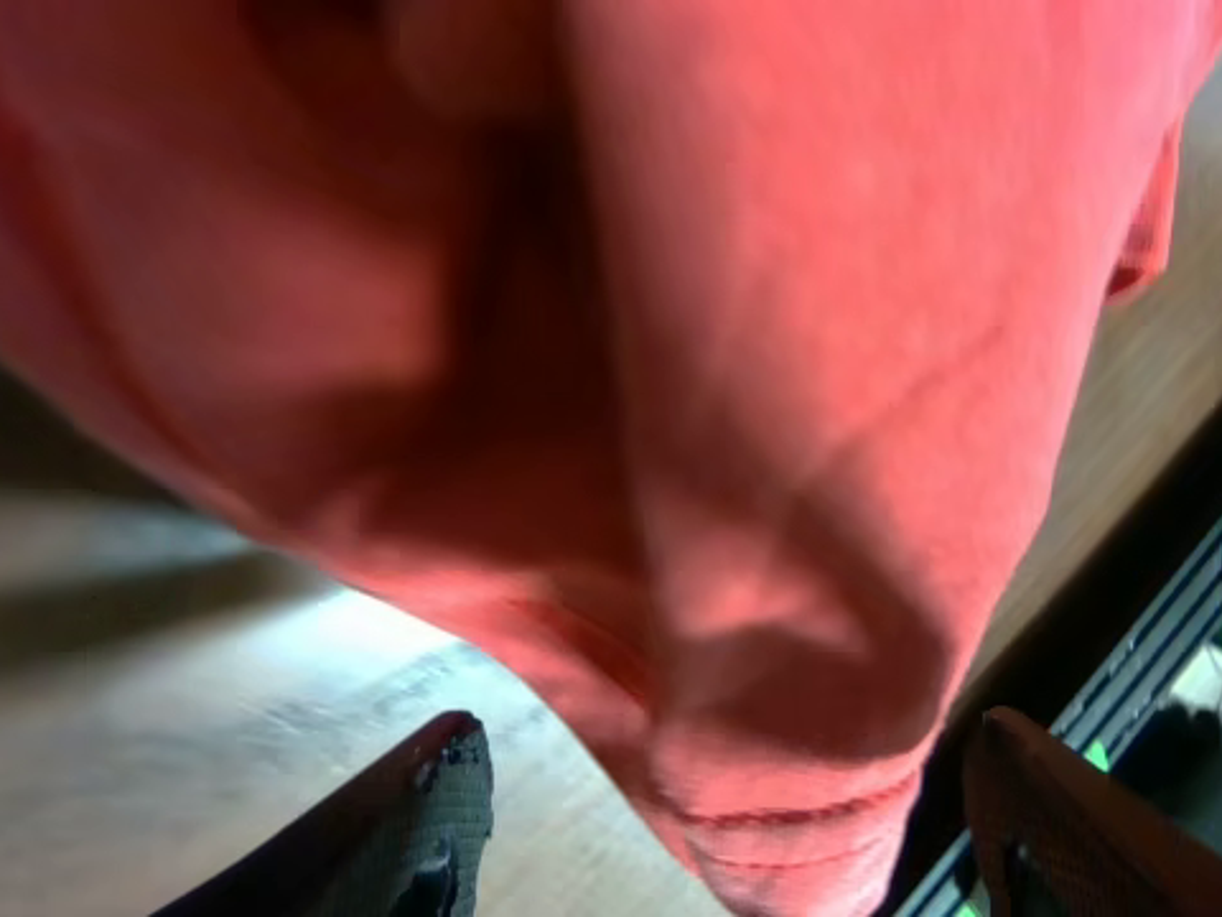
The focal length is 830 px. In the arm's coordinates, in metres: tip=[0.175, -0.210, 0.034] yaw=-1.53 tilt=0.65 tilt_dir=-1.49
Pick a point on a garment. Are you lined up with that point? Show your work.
Garment: pixel (568, 296)
Where the gripper would land if it went straight down: (718, 747)
Error right in the image ≈ -0.005 m
Error up in the image ≈ 0.049 m
Image right, in the arm's axes = (cos(yaw), sin(yaw)) = (cos(-1.53), sin(-1.53)) = (0.041, -0.999)
Image up, in the arm's axes = (-sin(yaw), cos(yaw)) = (0.999, 0.041)
Move = error right · image right + error up · image up = -0.005 · (0.041, -0.999) + 0.049 · (0.999, 0.041) = (0.049, 0.007) m
Target = tip + move = (0.175, -0.210) + (0.049, 0.007) = (0.224, -0.203) m
Distance to move = √(0.049² + 0.007²) = 0.049 m
Lined up (within 0.02 m)? 0.049 ≥ 0.02, so no
